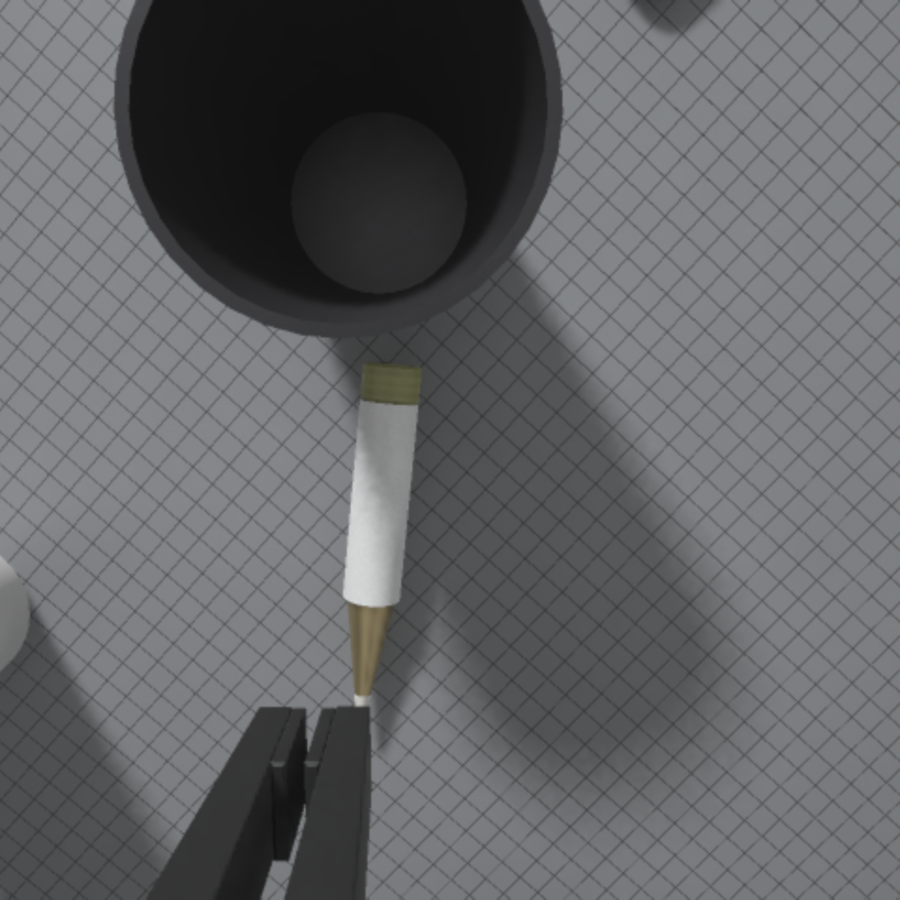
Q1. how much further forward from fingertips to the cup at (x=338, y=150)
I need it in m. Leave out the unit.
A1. 0.137

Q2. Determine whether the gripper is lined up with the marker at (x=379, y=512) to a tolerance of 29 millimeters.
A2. Yes

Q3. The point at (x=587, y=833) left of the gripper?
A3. No

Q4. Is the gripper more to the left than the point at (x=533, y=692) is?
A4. Yes

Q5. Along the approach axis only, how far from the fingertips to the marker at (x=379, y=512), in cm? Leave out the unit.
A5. 12.5

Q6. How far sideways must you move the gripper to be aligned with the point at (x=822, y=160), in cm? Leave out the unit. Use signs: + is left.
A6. -14.3

